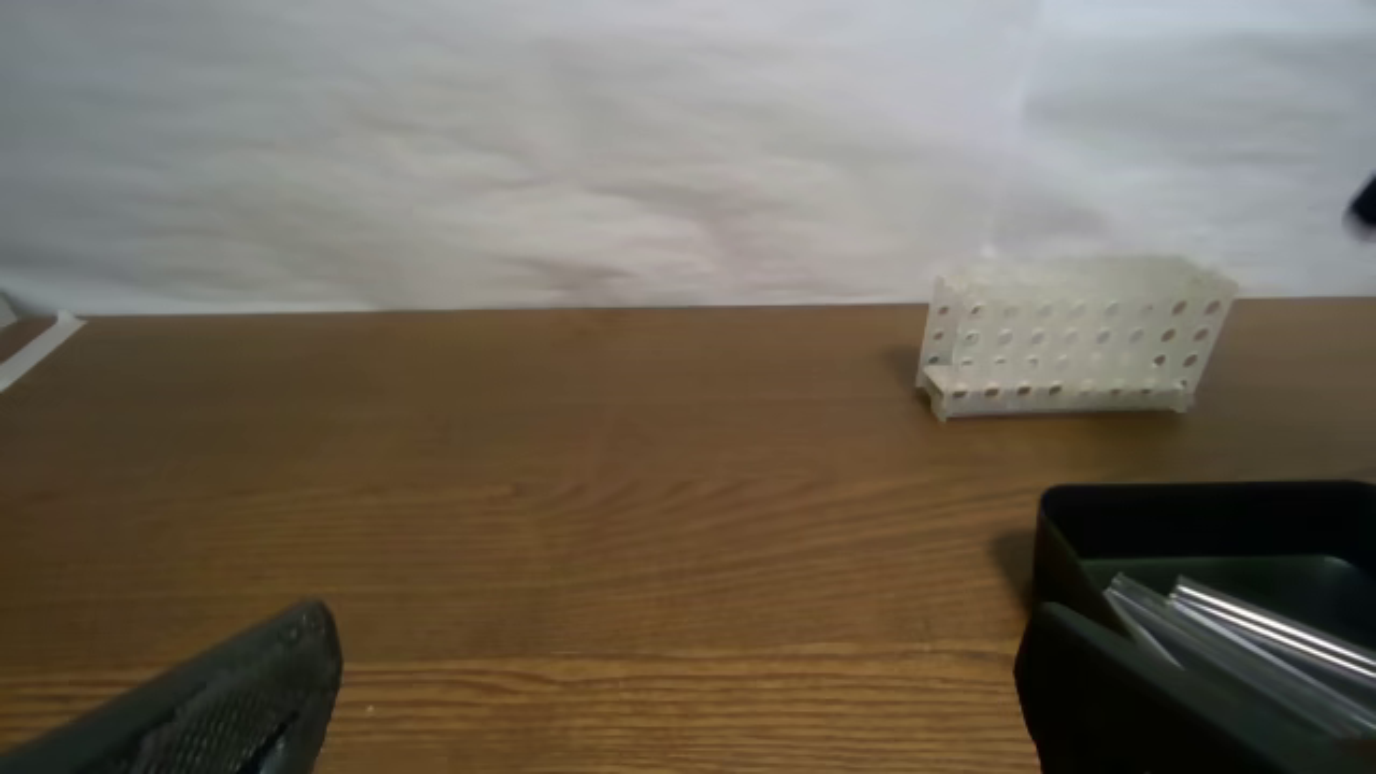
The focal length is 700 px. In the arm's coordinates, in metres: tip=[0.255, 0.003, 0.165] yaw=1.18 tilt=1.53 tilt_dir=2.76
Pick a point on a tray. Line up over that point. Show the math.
Tray: pixel (1205, 527)
Going straight down, the gripper lands: below the picture
Error right in the picture: about 0.256 m
Error up in the picture: about 0.207 m
Picture right, in the arm's axes = (cos(yaw), sin(yaw)) = (cos(1.18), sin(1.18)) = (0.381, 0.925)
Picture up, in the arm's axes = (-sin(yaw), cos(yaw)) = (-0.925, 0.381)
Move = error right * picture right + error up * picture up = 0.256 * (0.381, 0.925) + 0.207 * (-0.925, 0.381) = (-0.094, 0.316) m
Goal = tip + move = (0.255, 0.003) + (-0.094, 0.316) = (0.161, 0.319) m
Length of the move = sqrt((-0.094)^2 + 0.316^2) = 0.330 m
Lined up to begin with (within 0.02 m)? 0.330 >= 0.02, so no
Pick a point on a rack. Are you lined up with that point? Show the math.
Rack: pixel (1078, 334)
Going straight down, the gripper lands: below the picture
Error right in the picture: about 0.249 m
Error up in the picture: about 0.349 m
Picture right, in the arm's axes = (cos(yaw), sin(yaw)) = (cos(1.18), sin(1.18)) = (0.381, 0.925)
Picture up, in the arm's axes = (-sin(yaw), cos(yaw)) = (-0.925, 0.381)
Move = error right * picture right + error up * picture up = 0.249 * (0.381, 0.925) + 0.349 * (-0.925, 0.381) = (-0.228, 0.363) m
Goal = tip + move = (0.255, 0.003) + (-0.228, 0.363) = (0.027, 0.366) m
Length of the move = sqrt((-0.228)^2 + 0.363^2) = 0.429 m
Lined up (within 0.02 m)? 0.429 >= 0.02, so no
